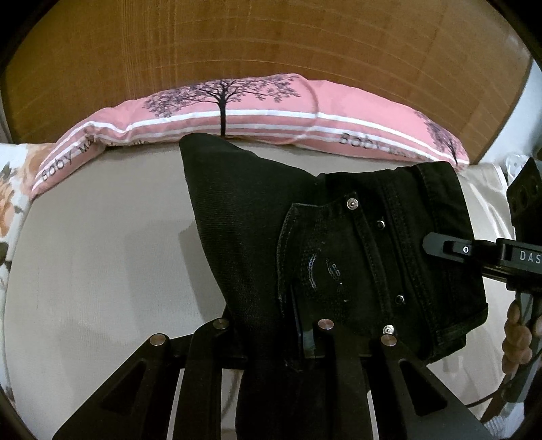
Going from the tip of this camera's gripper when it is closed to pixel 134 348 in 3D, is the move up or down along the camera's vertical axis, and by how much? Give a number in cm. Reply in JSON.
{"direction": "down", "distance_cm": 8.2}

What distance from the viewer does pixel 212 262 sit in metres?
0.097

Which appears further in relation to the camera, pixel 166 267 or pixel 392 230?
pixel 166 267

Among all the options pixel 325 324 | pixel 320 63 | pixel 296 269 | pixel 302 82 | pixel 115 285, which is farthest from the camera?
pixel 320 63

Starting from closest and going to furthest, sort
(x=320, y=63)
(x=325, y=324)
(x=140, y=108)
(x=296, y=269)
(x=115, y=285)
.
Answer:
1. (x=325, y=324)
2. (x=296, y=269)
3. (x=115, y=285)
4. (x=140, y=108)
5. (x=320, y=63)

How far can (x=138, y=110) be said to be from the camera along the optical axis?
0.240m

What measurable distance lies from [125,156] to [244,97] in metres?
0.220

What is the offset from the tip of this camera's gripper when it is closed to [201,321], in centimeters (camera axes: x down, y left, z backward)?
(5.2, 6.7, -4.5)

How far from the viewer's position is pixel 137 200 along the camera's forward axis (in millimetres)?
234

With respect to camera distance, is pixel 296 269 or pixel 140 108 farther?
pixel 140 108

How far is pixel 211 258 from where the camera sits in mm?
97

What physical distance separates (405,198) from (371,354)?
12.6 centimetres

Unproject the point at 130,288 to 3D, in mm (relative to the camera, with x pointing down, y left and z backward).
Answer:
(62, 149, -177)

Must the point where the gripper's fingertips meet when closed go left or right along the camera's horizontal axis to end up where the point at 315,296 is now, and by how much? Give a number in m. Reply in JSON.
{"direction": "right", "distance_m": 0.025}

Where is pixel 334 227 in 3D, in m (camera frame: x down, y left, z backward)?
(-0.001, -0.041, -0.135)

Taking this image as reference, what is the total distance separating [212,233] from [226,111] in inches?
9.31

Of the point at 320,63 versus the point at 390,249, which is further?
the point at 320,63

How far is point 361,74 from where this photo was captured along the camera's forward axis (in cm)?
35.7

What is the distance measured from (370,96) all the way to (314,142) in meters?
0.172

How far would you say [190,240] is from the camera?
0.218 meters

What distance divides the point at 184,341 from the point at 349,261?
10.6 centimetres

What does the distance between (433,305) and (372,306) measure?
54 millimetres

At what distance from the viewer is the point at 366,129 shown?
0.303 meters

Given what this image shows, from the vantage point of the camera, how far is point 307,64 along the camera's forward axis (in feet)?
1.136

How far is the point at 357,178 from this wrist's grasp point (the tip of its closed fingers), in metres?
0.104

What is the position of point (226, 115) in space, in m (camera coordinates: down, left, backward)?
(-0.162, 0.065, -0.260)

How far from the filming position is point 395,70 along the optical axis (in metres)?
0.331
